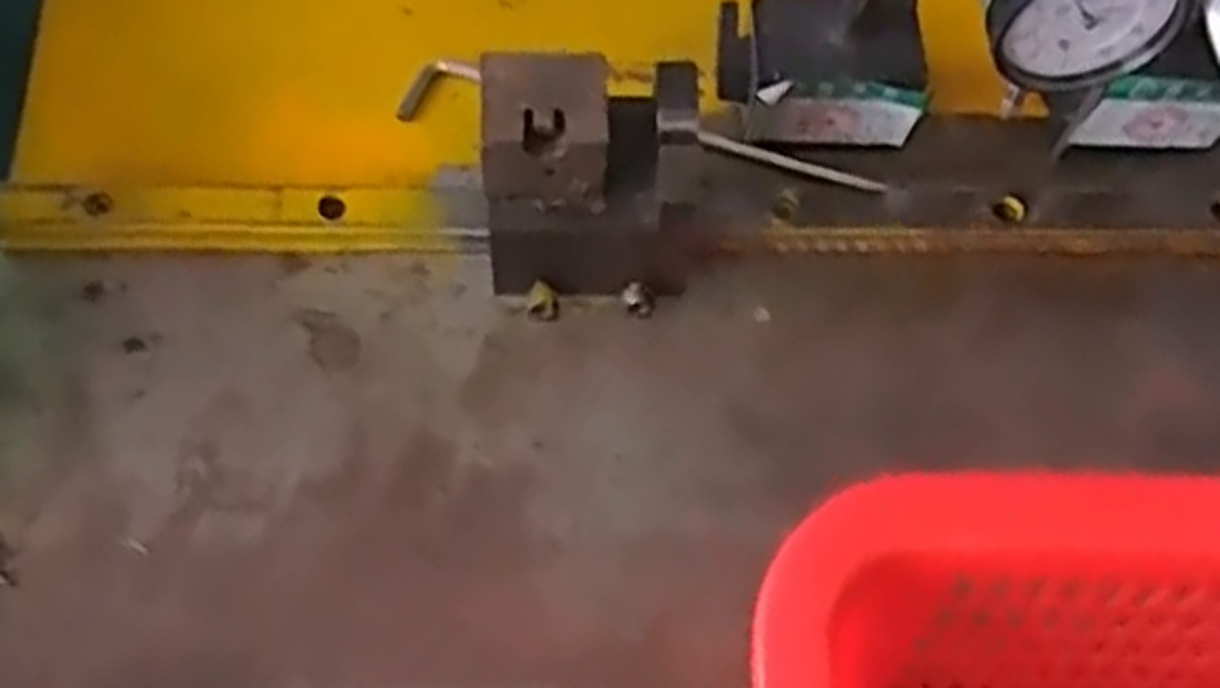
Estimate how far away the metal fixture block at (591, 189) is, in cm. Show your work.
Edges: (591, 54), (591, 294)
Real span: about 6.0 cm
Span in the image = 294 - 54 = 240 px
Focal length: about 1310 px
Depth = focal length * real span / span in the image = 1310 * 6.0 / 240 = 32.8 cm
